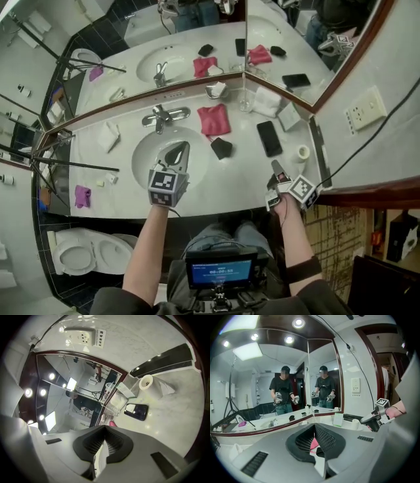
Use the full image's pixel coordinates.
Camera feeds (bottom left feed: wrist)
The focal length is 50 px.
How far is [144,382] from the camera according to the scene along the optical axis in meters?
0.164

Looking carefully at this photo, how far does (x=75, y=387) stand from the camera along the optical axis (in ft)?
5.088

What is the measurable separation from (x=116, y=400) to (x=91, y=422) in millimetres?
2096

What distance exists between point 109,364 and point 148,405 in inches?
13.06

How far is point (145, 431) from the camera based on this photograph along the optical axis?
6.45 inches

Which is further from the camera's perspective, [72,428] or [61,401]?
[72,428]

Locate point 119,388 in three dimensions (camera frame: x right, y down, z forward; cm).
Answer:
(9.6, -8.4, 34.1)

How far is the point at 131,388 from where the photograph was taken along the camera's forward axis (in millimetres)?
378

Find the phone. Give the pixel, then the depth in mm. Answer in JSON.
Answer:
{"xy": [136, 411], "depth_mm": 251}

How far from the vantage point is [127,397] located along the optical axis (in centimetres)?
36.7

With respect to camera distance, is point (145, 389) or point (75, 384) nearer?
point (145, 389)

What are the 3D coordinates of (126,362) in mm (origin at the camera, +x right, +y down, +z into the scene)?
(115, -209, 229)

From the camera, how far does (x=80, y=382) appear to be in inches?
85.30

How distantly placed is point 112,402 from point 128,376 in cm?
26.2

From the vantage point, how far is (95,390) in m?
2.310

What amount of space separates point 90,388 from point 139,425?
2336 mm

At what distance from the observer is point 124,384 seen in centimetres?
27.7

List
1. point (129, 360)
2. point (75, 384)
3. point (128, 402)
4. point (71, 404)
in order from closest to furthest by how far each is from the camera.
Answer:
point (129, 360), point (128, 402), point (75, 384), point (71, 404)
